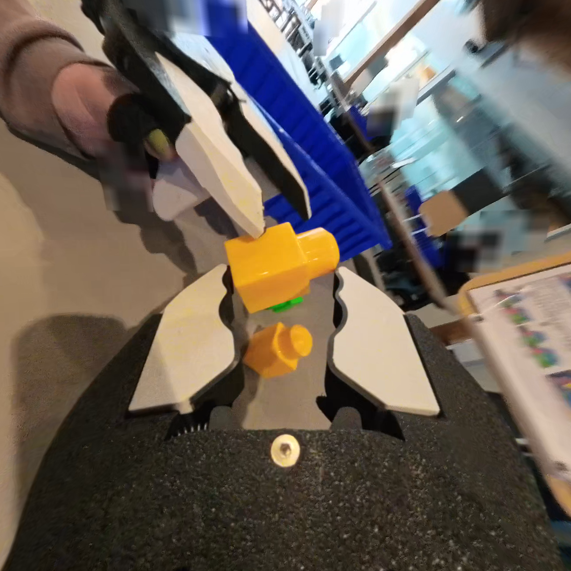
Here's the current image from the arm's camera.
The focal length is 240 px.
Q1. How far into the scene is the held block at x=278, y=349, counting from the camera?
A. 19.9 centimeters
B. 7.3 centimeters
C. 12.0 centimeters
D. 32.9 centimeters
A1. A

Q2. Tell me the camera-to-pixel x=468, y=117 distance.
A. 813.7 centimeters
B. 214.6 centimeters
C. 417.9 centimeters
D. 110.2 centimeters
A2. C

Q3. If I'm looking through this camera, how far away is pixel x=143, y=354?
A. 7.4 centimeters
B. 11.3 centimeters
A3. A

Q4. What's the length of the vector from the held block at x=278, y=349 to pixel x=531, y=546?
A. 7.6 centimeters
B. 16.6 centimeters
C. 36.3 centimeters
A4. B

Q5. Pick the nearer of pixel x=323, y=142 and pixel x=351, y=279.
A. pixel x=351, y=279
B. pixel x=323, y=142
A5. A

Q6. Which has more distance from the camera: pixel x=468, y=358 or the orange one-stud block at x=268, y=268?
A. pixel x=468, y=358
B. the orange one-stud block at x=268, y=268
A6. A

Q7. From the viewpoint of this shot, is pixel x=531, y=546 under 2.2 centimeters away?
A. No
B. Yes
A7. A

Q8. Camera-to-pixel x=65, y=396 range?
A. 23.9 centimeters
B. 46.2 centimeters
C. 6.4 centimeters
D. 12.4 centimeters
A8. D

